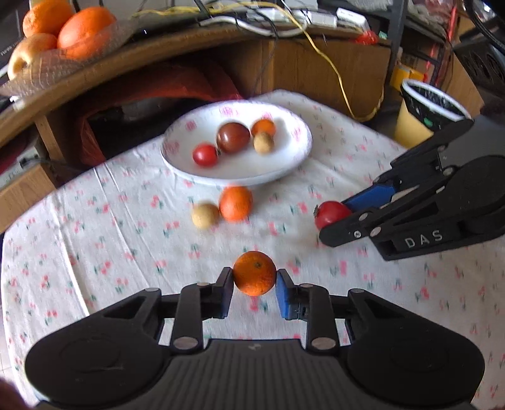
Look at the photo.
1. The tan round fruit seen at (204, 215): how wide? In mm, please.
27 millimeters
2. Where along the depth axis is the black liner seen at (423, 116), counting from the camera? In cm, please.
50.4 centimeters
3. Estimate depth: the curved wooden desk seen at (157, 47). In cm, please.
24.1 centimeters
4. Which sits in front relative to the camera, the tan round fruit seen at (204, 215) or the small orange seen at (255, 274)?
the small orange
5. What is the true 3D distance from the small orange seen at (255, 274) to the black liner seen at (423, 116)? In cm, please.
69.4 centimeters
